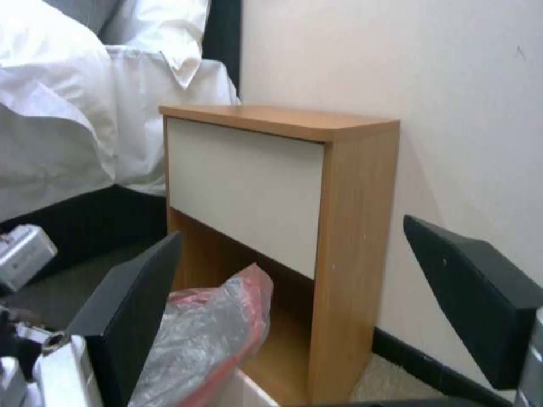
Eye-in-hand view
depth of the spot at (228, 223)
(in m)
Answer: 0.489
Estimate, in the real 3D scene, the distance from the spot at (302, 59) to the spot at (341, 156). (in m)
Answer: 0.414
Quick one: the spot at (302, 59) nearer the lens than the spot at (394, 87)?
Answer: No.
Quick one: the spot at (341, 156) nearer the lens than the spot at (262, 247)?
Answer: Yes.
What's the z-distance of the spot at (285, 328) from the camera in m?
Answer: 0.631
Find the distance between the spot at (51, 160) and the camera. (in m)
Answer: 0.444
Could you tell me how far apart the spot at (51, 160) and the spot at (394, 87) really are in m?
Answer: 0.654
